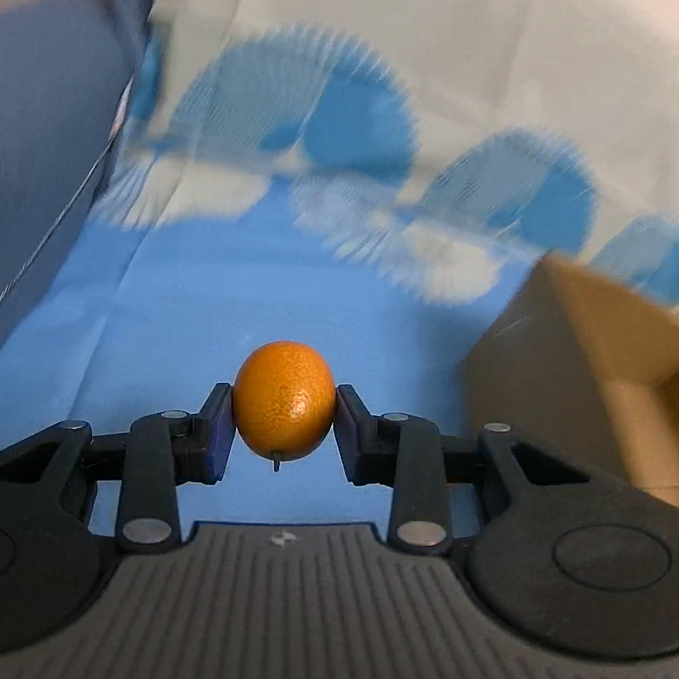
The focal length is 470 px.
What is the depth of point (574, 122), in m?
0.49
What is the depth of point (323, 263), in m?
0.45
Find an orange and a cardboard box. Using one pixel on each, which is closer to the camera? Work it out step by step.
Orange: at (284, 388), depth ≈ 13.3 cm
Cardboard box: at (622, 383), depth ≈ 40.2 cm
Comparison: 13.3 < 40.2
Closer to the camera: orange
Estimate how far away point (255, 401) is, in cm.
13.3
